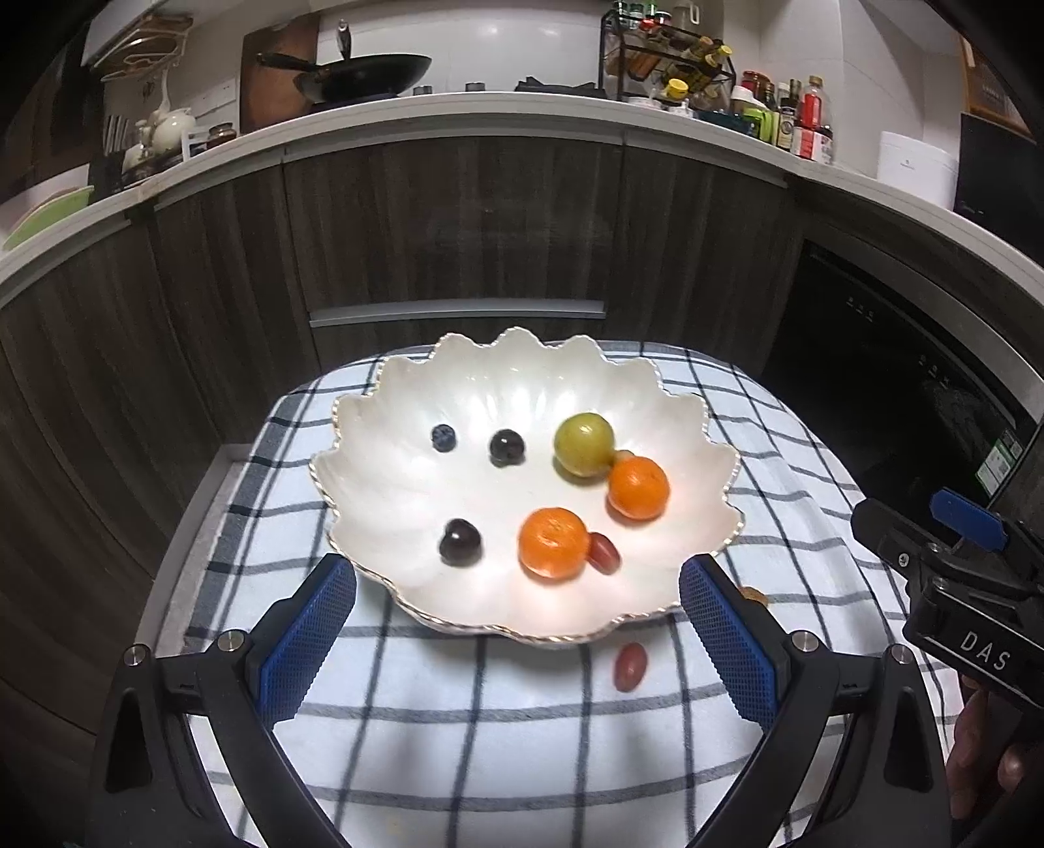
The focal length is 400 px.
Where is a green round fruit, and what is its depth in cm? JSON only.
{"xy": [583, 444], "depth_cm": 29.0}
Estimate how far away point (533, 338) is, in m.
0.37
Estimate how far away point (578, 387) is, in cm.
36.6
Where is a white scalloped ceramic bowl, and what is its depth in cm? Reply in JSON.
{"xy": [456, 385], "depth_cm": 35.4}
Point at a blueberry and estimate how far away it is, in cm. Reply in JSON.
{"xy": [444, 437], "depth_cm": 32.8}
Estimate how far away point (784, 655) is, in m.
0.06
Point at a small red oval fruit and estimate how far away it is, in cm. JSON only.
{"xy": [629, 665], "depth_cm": 19.7}
